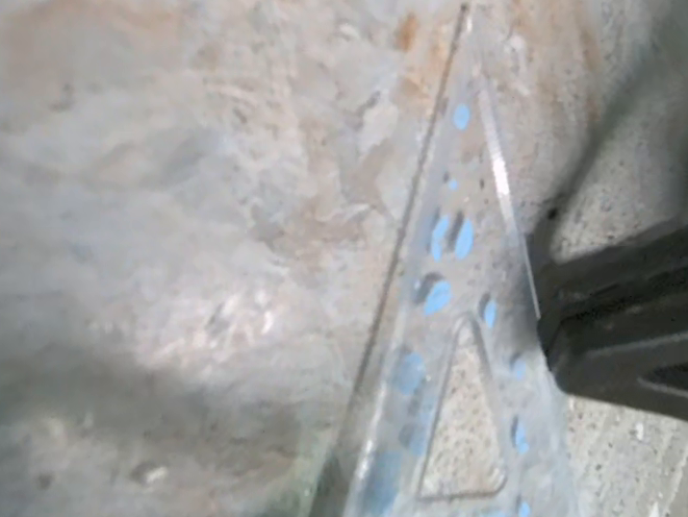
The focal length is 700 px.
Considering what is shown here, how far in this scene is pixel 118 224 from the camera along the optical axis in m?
0.07

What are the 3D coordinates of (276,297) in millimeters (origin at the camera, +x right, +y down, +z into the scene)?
(-8, 4, 91)

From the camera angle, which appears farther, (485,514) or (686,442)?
(686,442)

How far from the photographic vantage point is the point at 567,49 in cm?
12.2

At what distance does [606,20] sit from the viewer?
0.421ft

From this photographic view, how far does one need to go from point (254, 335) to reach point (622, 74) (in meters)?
0.09

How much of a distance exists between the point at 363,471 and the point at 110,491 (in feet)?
0.13

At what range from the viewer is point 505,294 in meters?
0.12

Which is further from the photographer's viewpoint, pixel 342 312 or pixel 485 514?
pixel 485 514

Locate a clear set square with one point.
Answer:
(453, 384)

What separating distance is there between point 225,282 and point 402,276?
1.18 inches

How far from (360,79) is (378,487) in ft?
0.19

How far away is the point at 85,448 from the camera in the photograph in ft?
0.26

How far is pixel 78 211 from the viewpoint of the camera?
0.07 metres

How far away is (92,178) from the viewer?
73 mm

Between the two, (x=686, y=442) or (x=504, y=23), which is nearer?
(x=504, y=23)

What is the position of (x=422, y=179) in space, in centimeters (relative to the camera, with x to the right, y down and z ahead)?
(1.2, -1.1, 10.4)

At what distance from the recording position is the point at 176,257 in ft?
0.26
